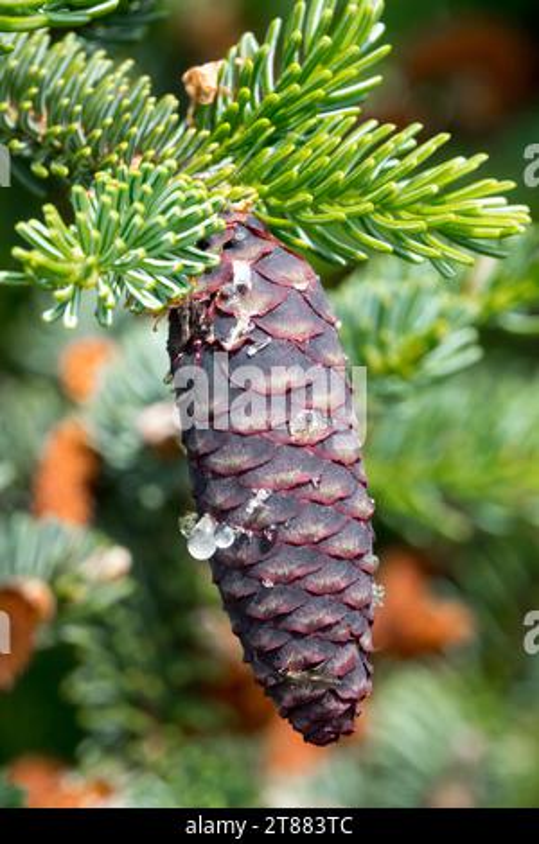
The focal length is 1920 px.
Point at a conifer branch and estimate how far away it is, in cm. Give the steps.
Pixel: (124, 241)
Edges: (29, 277), (223, 203)
Size in pixels = √((223 - 29)² + (277 - 203)²) = 208 px
Real size ≈ 3.1 cm
Depth = focal length · real size / size in pixels = 1920 · 3.1 / 208 = 28.6 cm
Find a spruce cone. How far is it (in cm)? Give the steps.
Pixel: (281, 478)
Edges: (238, 216), (324, 744)
Size in pixels = √((324 - 238)² + (744 - 216)²) = 535 px
Real size ≈ 8.5 cm
Depth = focal length · real size / size in pixels = 1920 · 8.5 / 535 = 30.5 cm
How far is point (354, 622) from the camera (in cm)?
30.9
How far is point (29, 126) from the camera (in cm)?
32.2
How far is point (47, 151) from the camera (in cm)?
32.2
